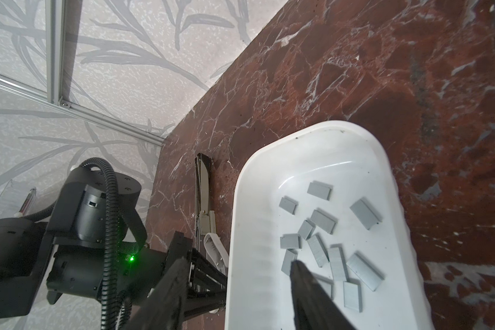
how far left-right is the stapler located at x=203, y=191 relative to the hand
Give it in millimeters.
left: 63 mm
What is the current distance between the fingertips and the tray located at x=253, y=222, in millimeters?
157 mm
What distance separates the stapler located at x=203, y=191 from the camera, in millimeters?
413 mm
